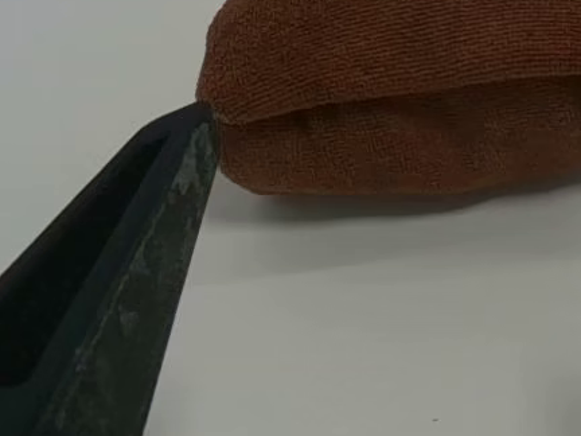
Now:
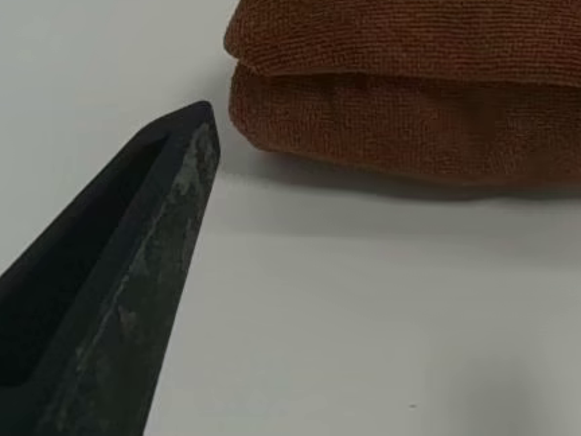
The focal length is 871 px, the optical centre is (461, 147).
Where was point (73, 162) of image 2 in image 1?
hidden
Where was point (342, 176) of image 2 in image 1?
[342, 205]
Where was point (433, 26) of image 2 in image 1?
[389, 44]
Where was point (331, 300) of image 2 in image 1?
[344, 329]
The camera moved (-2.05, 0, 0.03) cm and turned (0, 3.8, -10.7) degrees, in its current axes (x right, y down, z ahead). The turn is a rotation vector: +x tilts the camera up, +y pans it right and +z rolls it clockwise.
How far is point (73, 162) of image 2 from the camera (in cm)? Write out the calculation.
In image 1: hidden, so can't triangulate
Depth ≈ 26.6 cm
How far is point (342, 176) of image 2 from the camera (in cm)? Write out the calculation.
In image 1: (342, 205)
Lens distortion: small
Corrected for the turn = (342, 205) rotated by (0, -3.8, 10.7) degrees = (274, 177)
Shift in x = 274 - 342 = -68 px
Pixels from centre = 274 - 461 = -187 px
Depth = (focal length · move right - pixels from centre · move ahead) / shift = (871 · (-2.05) - (-187) · 0.03) / (-68) = (-1785.55 - (-5.61)) / (-68) = -1779.94 / (-68) = 26.2 cm
